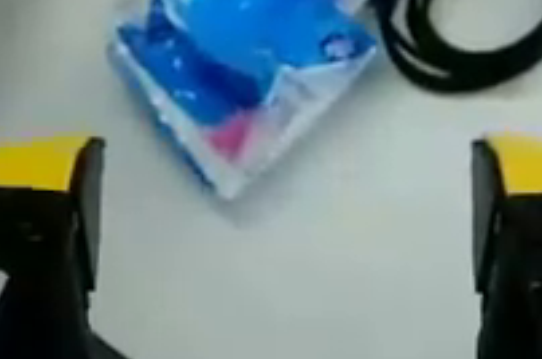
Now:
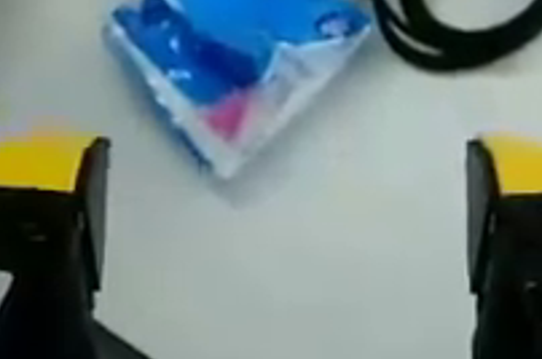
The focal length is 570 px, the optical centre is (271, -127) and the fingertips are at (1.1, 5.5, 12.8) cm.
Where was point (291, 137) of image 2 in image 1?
[293, 160]
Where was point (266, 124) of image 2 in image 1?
[269, 146]
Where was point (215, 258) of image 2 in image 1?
[219, 276]
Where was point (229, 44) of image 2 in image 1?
[232, 65]
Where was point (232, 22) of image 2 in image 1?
[236, 42]
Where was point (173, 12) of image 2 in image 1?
[177, 31]
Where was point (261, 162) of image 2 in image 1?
[264, 183]
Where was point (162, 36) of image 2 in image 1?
[166, 55]
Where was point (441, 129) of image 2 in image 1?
[447, 149]
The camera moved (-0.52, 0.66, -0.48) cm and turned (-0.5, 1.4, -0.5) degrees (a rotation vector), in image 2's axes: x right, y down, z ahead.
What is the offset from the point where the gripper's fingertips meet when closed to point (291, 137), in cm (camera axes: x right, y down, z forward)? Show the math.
Same point in image 1: (293, 160)
Lens distortion: too large to triangulate
Estimated depth ≈ 25.5 cm
Right of the camera ≈ 1.0 cm
Down from the camera ≈ 12.9 cm
Offset = (right, down, depth) − fingertips = (1.0, 12.9, 25.5) − (1.1, 5.5, 12.8) = (-0.1, 7.4, 12.7) cm
If I closed now, would that point be between the fingertips? no
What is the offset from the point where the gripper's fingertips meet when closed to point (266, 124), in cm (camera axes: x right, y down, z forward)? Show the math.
Same point in image 1: (269, 146)
Lens distortion: too large to triangulate
Estimated depth ≈ 23.4 cm
Right of the camera ≈ -0.2 cm
Down from the camera ≈ 11.1 cm
Offset = (right, down, depth) − fingertips = (-0.2, 11.1, 23.4) − (1.1, 5.5, 12.8) = (-1.3, 5.6, 10.6) cm
If I closed now, would that point be between the fingertips? no
